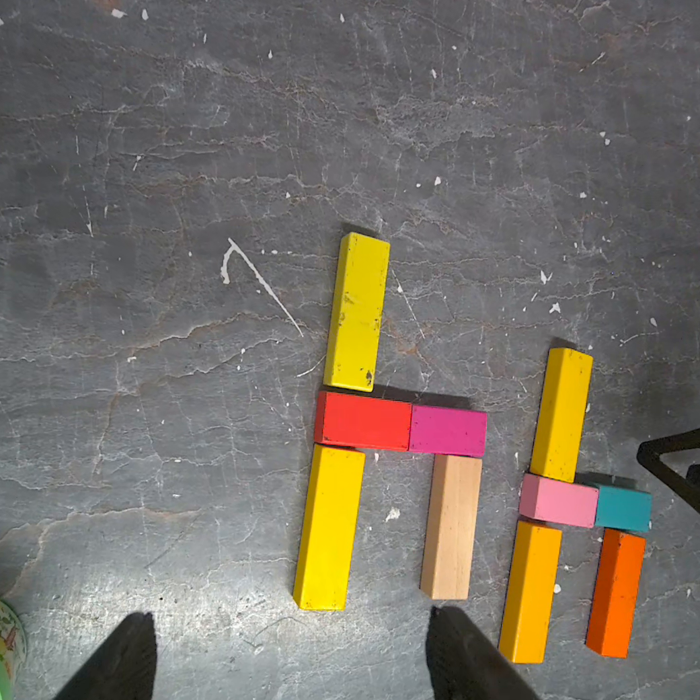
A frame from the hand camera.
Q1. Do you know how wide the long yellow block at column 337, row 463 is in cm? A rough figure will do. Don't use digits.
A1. Three centimetres.

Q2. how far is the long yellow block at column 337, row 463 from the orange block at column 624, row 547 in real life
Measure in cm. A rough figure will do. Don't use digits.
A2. Twenty-six centimetres.

